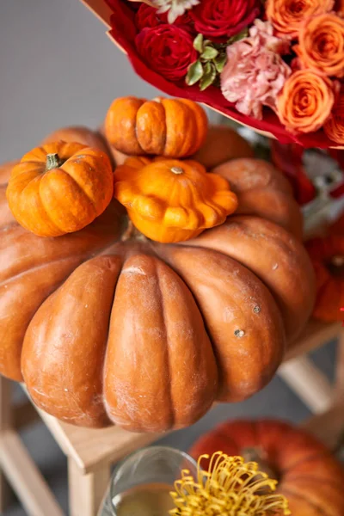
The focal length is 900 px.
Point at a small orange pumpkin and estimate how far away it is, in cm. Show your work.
Position in the image: (172, 198)
Opposite edges: (114, 186), (234, 210)
Size in pixels = sqrt((234 - 114)^2 + (210 - 186)^2) = 122 px
Real size: about 9.6 cm
Depth = focal length * real size / size in pixels = 900 * 9.6 / 122 = 70.8 cm
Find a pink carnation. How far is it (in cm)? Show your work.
Position in the image: (255, 70)
Opposite edges: (244, 113), (267, 21)
Size in pixels = sqrt((267 - 244)^2 + (113 - 21)^2) = 95 px
Real size: about 7.6 cm
Depth = focal length * real size / size in pixels = 900 * 7.6 / 95 = 72.0 cm
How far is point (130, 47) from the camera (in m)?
0.733
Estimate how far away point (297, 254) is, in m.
0.750
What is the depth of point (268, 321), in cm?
71.2
